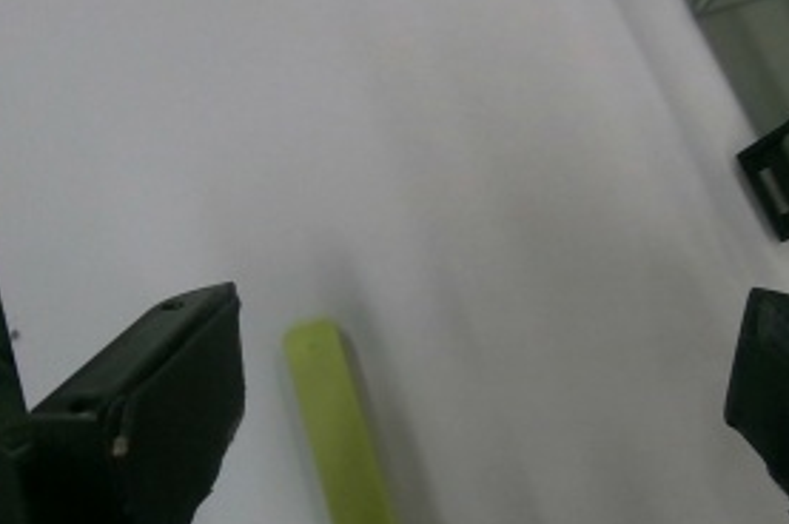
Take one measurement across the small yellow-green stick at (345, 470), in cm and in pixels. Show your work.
True size ~ 1.4 cm
Endpoints: (320, 477), (378, 462)
Size in the image = sqrt((378 - 320)**2 + (477 - 462)**2) = 60 px
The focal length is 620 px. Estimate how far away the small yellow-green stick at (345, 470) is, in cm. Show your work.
Distance from the camera = focal length * true size / size in the image = 620 * 1.4 / 60 = 14.5 cm
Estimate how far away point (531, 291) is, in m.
0.160
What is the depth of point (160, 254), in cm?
15.7
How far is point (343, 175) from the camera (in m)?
0.164
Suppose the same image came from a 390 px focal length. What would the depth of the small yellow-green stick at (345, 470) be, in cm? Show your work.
Distance from the camera = focal length * true size / size in the image = 390 * 1.4 / 60 = 9.1 cm
